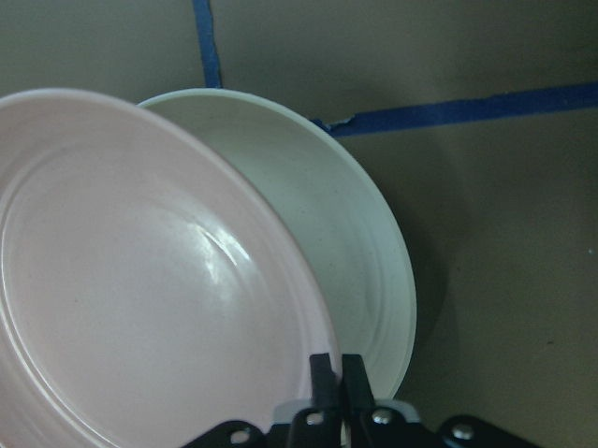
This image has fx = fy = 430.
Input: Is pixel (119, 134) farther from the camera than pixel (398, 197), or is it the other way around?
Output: Pixel (398, 197).
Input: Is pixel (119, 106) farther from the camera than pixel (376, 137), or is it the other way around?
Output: Pixel (376, 137).
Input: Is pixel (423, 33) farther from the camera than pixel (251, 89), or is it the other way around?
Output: Pixel (251, 89).
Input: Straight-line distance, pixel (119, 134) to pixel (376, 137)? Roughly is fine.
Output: Approx. 11 cm.
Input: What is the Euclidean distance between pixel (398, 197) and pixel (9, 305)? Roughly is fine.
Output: Approx. 19 cm.
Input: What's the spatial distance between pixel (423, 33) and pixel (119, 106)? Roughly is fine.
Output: Approx. 13 cm.
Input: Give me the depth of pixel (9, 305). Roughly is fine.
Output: Approx. 20 cm.
